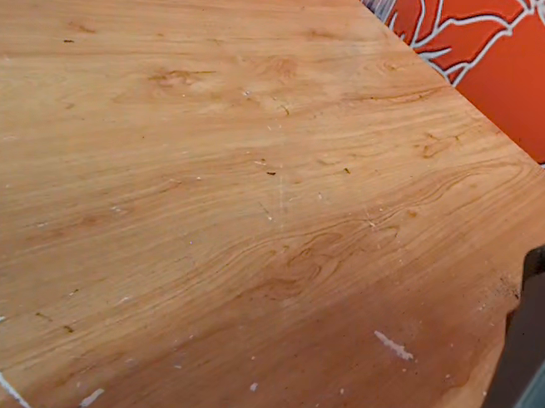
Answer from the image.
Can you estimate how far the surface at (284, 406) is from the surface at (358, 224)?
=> 15.5cm.
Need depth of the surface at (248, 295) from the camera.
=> 34.7cm.
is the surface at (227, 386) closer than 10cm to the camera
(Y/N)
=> N.
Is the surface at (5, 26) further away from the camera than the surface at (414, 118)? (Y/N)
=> N.
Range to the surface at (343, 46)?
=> 64.2cm.
